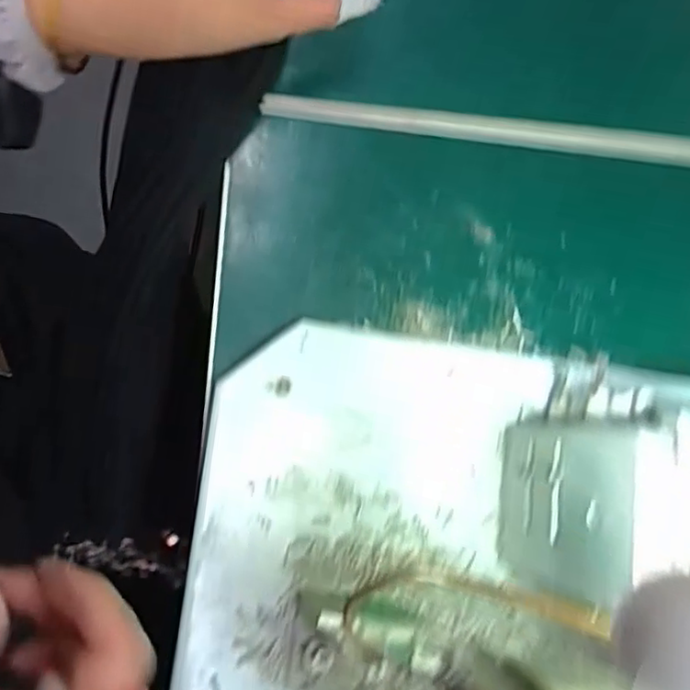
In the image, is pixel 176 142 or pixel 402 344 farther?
pixel 176 142

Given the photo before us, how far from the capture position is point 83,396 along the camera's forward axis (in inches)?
15.59

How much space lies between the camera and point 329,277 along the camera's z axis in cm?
31.7

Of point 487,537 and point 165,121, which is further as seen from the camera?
point 165,121

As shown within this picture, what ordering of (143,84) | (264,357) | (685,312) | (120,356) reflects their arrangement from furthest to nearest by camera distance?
(120,356)
(685,312)
(143,84)
(264,357)

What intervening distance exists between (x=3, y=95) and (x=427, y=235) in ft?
0.70

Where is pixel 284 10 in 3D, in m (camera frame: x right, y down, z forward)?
(-0.027, -0.147, 0.268)

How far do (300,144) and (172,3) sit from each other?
9.5 cm

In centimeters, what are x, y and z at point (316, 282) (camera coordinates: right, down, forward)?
(-1.6, -3.2, 31.5)

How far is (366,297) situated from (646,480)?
137 millimetres

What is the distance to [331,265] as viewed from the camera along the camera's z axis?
318 mm

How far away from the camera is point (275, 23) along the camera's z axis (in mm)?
270

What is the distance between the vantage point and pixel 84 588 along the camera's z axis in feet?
0.63

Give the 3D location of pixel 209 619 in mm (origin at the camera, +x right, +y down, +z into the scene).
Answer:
(-59, 114, 269)

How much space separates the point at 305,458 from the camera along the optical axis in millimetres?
287

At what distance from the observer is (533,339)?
0.34 meters

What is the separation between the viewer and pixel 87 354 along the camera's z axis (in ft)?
1.33

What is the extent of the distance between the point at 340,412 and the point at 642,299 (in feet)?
0.56

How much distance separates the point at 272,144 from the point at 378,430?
0.492 ft

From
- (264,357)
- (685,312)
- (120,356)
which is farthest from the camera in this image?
(120,356)

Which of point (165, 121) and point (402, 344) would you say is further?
point (165, 121)

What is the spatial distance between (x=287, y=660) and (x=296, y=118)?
254 millimetres

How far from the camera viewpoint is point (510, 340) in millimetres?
336
